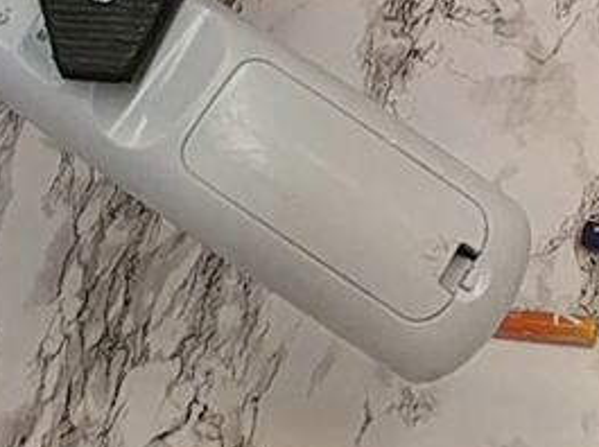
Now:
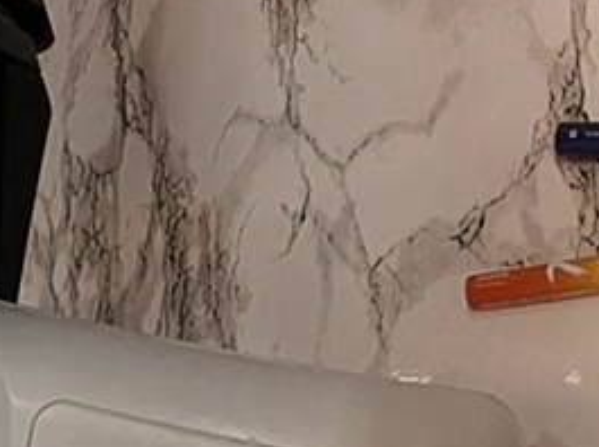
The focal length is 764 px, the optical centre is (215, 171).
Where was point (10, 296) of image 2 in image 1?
moved
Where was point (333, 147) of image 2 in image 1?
hidden
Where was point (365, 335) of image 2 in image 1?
hidden
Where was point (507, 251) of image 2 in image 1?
[519, 300]
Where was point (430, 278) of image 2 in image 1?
hidden
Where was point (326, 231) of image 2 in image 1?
hidden
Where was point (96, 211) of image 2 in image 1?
hidden
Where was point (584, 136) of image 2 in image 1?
out of view
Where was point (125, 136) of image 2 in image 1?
hidden
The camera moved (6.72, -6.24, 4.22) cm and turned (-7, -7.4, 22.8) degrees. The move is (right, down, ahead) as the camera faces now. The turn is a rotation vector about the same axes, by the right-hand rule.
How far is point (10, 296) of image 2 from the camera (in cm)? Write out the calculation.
In image 1: it moved, so can't triangulate
Depth ~ 14.2 cm
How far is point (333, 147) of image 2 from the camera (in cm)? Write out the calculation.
In image 1: hidden, so can't triangulate
Depth ~ 27.7 cm
